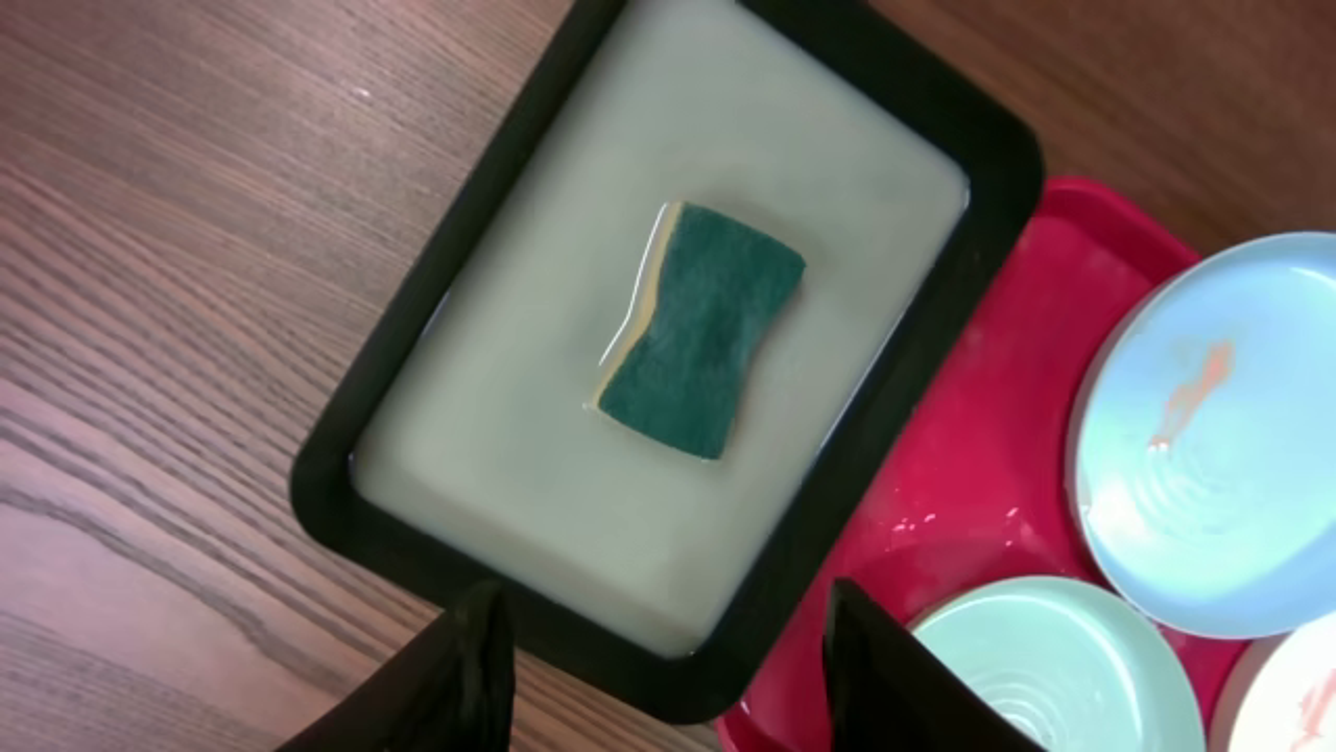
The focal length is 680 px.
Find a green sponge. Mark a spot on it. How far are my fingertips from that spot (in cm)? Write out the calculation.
Where the fingertips would meet: pixel (662, 617), depth ≈ 9.5 cm
Green sponge: pixel (721, 272), depth ≈ 25.6 cm
Ahead = object depth - fingertip depth = 25.6 - 9.5 = 16.1 cm
Right of the fingertips ≈ 2.1 cm
Down from the fingertips ≈ -7.3 cm
Straight-line distance = √(ahead² + right² + down²) = √(16.1² + 2.1² + (-7.3)²) = 17.8 cm
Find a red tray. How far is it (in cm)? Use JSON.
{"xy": [957, 529], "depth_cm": 30.8}
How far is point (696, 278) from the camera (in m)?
0.256
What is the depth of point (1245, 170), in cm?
32.1
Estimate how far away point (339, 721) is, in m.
0.060
